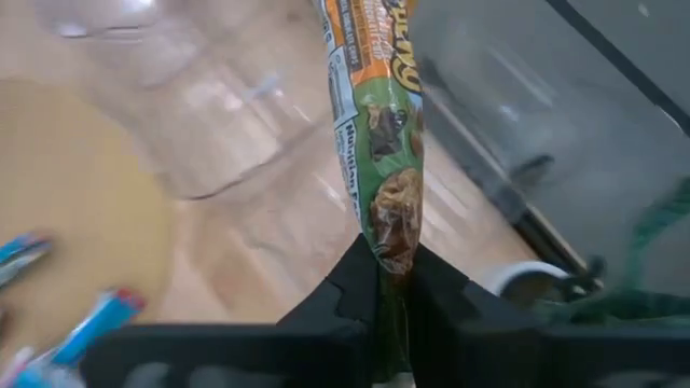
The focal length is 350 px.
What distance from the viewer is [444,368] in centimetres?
6.4

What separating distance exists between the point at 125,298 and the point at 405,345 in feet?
1.11

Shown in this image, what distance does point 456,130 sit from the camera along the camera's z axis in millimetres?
406

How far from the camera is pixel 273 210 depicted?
36.7cm

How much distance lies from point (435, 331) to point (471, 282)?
0.51 inches

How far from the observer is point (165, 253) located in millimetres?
348

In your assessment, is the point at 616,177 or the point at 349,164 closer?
the point at 349,164

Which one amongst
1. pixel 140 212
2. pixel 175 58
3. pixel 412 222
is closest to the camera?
pixel 412 222

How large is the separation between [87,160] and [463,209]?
1.327ft

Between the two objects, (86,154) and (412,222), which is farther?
(86,154)

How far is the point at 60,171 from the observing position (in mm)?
353

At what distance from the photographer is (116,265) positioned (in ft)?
1.12

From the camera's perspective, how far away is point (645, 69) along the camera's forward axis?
0.46 meters

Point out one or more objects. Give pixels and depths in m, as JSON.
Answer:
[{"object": "green-brown granola bar", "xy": [384, 151], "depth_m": 0.086}]

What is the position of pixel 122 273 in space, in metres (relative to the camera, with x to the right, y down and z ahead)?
(-0.217, 0.078, 0.340)

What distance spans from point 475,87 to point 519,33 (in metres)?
0.11

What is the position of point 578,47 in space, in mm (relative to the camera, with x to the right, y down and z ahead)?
(310, -192, 453)

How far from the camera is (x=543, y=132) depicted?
420mm
